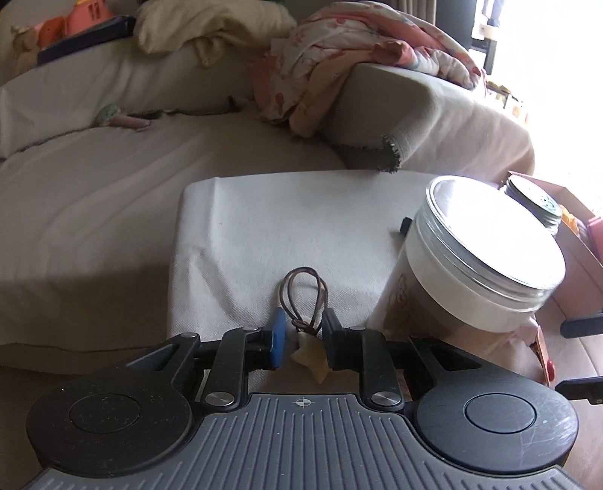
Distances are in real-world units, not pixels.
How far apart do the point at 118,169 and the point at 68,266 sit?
0.722 feet

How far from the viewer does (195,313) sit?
16.7cm

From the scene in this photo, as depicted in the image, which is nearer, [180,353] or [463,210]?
[180,353]

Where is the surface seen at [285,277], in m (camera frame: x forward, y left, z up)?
(0.197, 0.012, -0.018)

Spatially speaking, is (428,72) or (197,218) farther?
(428,72)

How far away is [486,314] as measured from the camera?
86 mm

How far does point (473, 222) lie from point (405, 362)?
2.29 inches

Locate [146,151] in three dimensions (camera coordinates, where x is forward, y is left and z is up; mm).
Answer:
(482, 316, 200)

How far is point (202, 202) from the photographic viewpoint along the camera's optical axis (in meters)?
0.252

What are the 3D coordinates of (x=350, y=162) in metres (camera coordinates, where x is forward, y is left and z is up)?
(0.495, -0.085, 0.161)

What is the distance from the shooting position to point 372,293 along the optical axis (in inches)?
7.81

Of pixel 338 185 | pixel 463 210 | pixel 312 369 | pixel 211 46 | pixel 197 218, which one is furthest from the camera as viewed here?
pixel 211 46

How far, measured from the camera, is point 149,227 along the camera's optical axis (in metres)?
0.342

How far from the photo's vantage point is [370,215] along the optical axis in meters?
0.268

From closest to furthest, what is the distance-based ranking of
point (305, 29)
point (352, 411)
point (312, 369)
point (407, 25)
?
point (352, 411)
point (312, 369)
point (407, 25)
point (305, 29)

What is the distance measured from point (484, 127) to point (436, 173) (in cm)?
10.3

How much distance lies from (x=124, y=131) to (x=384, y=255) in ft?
2.270

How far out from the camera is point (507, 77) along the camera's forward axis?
1712 millimetres

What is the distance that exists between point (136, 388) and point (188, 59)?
0.851 metres

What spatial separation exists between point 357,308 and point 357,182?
17.1 cm

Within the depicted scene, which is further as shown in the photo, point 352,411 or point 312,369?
point 312,369

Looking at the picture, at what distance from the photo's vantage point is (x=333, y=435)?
50mm

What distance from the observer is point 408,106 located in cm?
30.4
